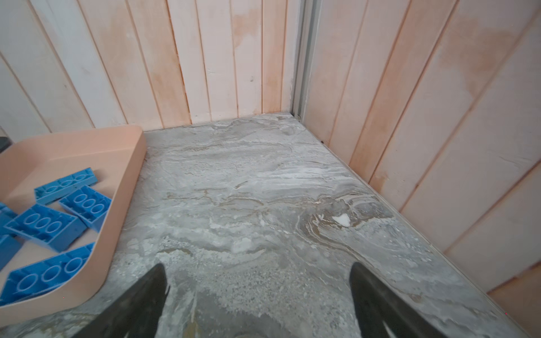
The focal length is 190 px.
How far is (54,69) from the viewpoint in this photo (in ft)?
1.14

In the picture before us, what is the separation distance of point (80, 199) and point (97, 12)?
1.013 feet

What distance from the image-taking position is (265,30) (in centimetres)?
42.0

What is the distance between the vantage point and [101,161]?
0.33 meters

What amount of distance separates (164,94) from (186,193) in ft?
0.86

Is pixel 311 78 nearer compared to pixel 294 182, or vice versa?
pixel 294 182

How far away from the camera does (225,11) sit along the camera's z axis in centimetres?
38.1

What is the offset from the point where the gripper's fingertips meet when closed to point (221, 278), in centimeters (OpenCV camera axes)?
(-3.4, 5.5, 9.4)

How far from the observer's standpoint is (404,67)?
0.27 meters

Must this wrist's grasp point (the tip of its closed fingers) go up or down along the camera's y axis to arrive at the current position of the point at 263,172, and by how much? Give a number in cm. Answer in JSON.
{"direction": "up", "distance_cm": 4.0}

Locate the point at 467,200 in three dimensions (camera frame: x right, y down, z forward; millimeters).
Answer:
(254, 39, 227)

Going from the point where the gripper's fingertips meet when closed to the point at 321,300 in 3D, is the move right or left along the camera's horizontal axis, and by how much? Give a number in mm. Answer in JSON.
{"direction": "right", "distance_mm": 61}

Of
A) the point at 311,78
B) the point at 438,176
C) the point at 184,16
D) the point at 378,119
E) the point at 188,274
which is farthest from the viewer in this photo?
the point at 311,78

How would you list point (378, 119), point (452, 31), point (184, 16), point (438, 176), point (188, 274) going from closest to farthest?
point (188, 274), point (452, 31), point (438, 176), point (378, 119), point (184, 16)

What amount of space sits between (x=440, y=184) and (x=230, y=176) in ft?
0.96

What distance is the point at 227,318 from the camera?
0.539ft

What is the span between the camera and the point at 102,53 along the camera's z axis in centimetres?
35.6

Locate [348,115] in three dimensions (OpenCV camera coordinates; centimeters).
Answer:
(18.4, -9.4, 38.0)

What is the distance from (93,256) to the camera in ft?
0.54

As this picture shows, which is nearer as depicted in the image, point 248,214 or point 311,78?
point 248,214

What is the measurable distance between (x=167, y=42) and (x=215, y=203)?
327mm

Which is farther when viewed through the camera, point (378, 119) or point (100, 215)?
point (378, 119)

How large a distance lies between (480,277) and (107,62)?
2.151ft

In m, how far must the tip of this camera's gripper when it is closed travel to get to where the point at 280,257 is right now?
0.12

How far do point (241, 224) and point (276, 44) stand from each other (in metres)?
0.40

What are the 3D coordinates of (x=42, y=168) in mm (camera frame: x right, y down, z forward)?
(-353, 5, 311)

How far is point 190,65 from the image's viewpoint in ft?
1.35
